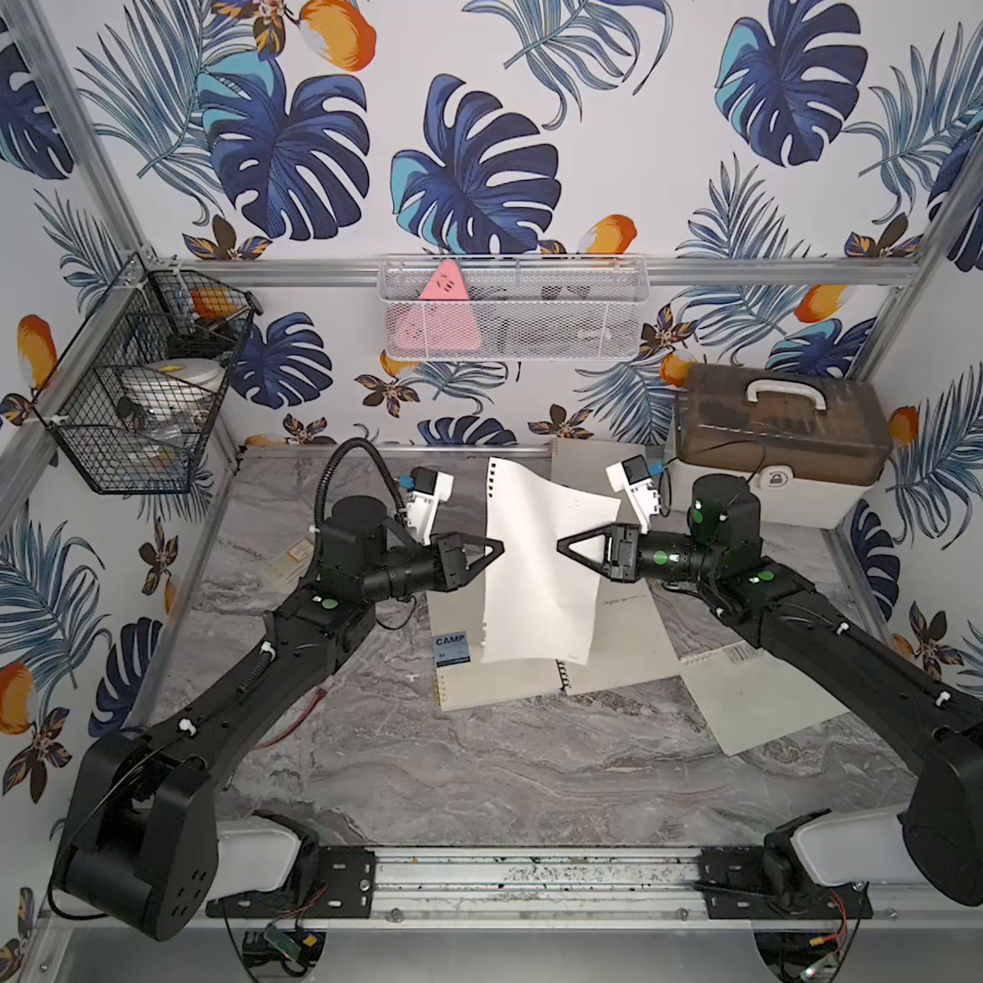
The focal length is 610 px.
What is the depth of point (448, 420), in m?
1.230
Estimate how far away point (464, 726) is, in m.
0.892
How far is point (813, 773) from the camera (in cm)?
85.0
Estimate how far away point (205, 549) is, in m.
1.145
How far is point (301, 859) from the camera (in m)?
0.667
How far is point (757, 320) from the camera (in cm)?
104.5
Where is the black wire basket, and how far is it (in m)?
(135, 403), 0.836 m
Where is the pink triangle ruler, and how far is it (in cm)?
(425, 325), 89.2 cm
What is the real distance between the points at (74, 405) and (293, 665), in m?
0.480
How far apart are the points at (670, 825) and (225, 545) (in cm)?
85.3
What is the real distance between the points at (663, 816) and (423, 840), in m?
0.320
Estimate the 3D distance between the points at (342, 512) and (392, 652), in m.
0.396
